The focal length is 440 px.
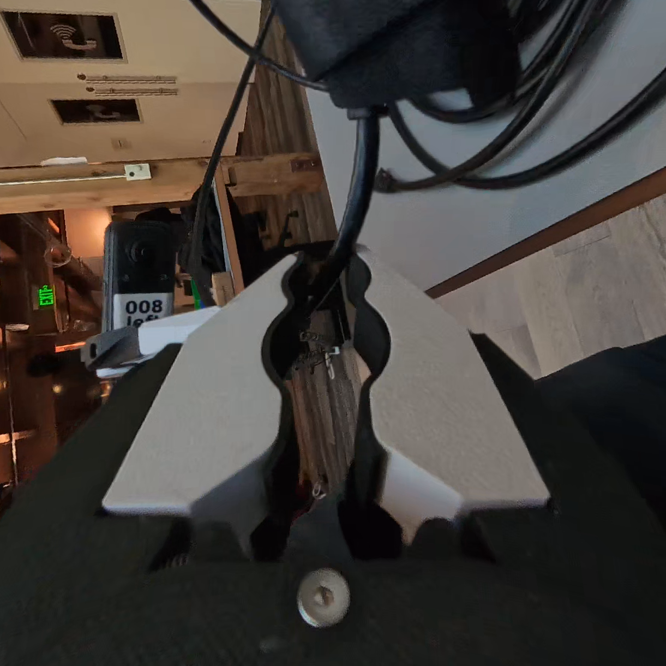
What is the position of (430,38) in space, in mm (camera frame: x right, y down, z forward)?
(18, -55, 76)

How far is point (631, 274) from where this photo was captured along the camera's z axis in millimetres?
929

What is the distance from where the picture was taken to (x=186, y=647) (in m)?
0.050

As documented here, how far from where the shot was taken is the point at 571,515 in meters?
0.065

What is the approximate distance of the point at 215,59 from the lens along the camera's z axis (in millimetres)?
3878

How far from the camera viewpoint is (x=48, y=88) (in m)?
3.973

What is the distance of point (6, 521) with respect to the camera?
6.5 centimetres

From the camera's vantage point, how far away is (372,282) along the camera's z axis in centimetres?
11.4

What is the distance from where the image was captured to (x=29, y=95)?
157.49 inches

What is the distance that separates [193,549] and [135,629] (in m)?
0.011

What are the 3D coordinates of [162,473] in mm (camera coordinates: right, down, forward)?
(-26, 21, 70)

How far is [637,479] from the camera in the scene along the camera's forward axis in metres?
0.311

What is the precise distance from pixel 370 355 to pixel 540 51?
0.139 m

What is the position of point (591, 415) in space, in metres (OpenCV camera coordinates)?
(0.193, 0.058, 0.335)
